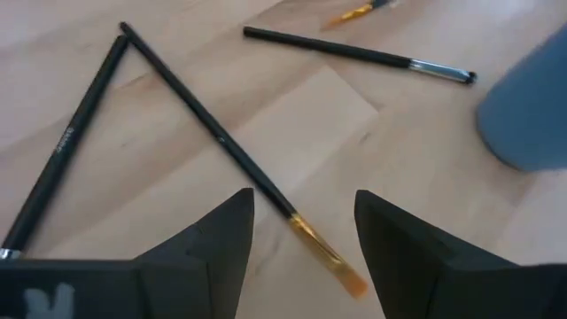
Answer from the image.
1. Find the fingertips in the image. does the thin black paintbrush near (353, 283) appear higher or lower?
lower
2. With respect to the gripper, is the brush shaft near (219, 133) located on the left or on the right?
left
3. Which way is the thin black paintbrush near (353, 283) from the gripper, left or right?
right
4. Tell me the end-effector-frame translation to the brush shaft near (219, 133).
left: 4.0 cm, up: 2.0 cm and forward: 3.5 cm
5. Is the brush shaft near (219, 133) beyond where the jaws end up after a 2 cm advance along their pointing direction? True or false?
true
